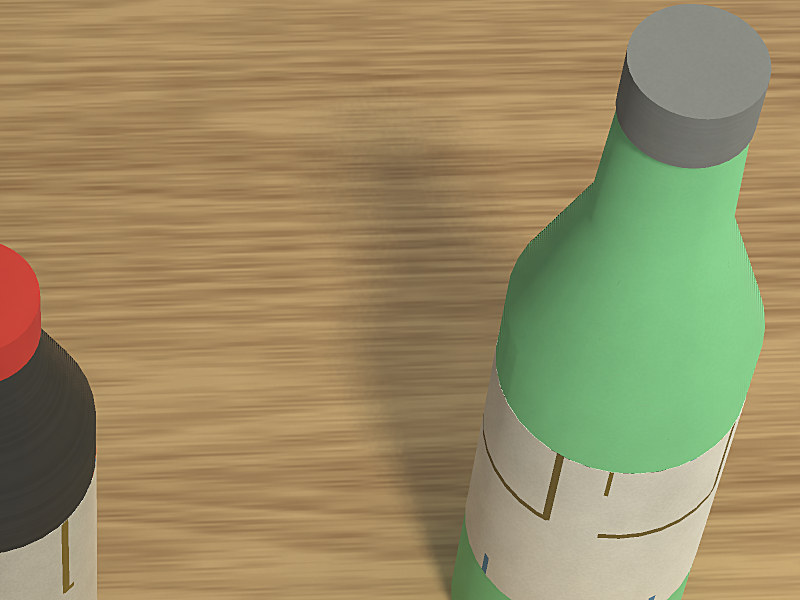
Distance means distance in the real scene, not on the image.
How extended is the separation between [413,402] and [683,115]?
0.245 meters

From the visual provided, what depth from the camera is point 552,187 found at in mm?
911

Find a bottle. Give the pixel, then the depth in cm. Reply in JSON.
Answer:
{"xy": [626, 339], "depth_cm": 69.3}

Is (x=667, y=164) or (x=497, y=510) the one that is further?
(x=497, y=510)

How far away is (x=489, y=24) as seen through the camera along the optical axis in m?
0.943

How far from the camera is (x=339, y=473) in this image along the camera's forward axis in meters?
0.852

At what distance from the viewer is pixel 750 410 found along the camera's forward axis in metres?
0.874

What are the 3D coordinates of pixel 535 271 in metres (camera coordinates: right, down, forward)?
(0.031, -0.006, 0.709)

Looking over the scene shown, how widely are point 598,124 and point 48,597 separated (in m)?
0.259

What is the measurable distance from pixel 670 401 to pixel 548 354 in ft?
0.096

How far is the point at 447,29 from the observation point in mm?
941

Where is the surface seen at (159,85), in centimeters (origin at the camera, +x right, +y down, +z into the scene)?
(-7.0, -6.3, 92.1)

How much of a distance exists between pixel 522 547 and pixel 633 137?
0.492 ft

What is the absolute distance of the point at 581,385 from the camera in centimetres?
70.4

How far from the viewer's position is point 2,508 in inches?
27.75

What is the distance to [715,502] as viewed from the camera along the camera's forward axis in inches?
33.73

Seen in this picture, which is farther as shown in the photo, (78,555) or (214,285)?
(214,285)

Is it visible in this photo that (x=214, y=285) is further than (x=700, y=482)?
Yes
